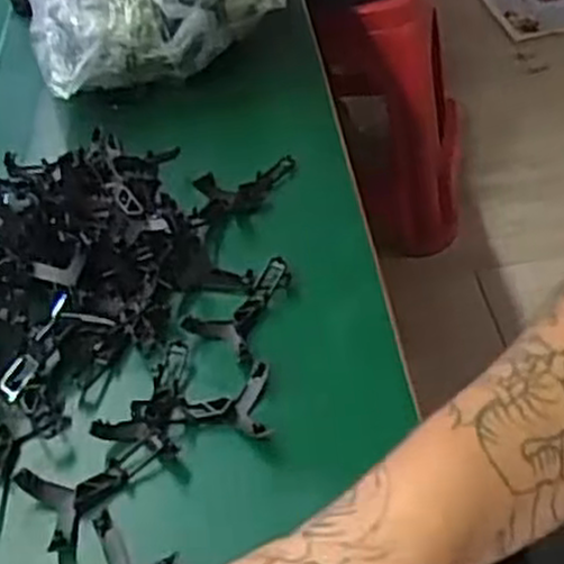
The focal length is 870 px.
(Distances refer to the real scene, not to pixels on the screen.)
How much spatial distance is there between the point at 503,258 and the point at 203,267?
1109mm

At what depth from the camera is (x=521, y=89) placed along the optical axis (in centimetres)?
178.6

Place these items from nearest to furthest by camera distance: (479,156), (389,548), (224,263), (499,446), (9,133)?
1. (389,548)
2. (499,446)
3. (224,263)
4. (9,133)
5. (479,156)

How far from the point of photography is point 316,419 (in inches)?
19.20

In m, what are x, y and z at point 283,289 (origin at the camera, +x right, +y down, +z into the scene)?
(0.001, 0.004, 0.547)

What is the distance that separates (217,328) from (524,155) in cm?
130.8

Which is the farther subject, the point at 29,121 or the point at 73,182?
the point at 29,121

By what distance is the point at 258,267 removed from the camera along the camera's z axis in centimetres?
55.8

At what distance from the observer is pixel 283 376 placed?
500mm

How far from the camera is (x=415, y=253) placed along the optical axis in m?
1.538

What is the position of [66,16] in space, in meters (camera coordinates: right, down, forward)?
(-0.160, -0.198, 0.633)

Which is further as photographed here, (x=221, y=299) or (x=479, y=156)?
(x=479, y=156)

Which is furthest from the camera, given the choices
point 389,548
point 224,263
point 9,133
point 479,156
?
point 479,156

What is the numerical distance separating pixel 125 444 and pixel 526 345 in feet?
0.735

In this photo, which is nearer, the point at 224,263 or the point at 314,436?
the point at 314,436

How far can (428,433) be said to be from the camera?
12.65 inches

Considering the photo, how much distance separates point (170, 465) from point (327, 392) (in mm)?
98

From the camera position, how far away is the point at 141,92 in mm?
714

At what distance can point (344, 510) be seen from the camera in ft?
0.978

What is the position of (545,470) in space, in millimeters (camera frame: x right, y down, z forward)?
(95, 68, 326)

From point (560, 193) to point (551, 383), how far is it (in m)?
1.390

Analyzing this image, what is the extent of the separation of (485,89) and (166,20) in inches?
49.11

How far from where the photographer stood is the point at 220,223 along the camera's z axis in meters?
0.591
